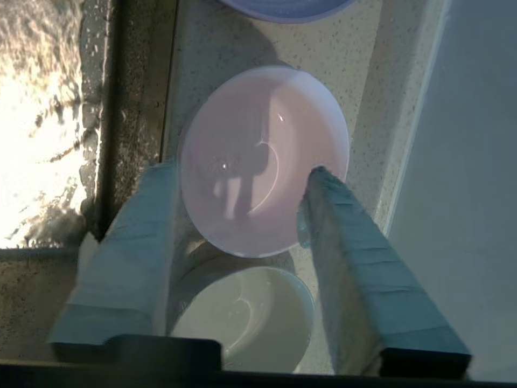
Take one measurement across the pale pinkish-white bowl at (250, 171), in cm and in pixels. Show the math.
True size ≈ 13.5 cm
Edges: (203, 235), (318, 81)
Size in pixels = √((318 - 203)² + (235 - 81)²) = 192 px
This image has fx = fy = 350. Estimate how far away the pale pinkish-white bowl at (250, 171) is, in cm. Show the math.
Depth = focal length × true size / size in pixels = 350 × 13.5 / 192 = 24.6 cm
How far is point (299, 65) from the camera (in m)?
0.26
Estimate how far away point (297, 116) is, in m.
0.26
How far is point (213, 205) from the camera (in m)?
0.26
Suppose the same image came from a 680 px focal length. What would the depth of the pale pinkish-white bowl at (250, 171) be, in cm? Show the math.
Depth = focal length × true size / size in pixels = 680 × 13.5 / 192 = 47.8 cm
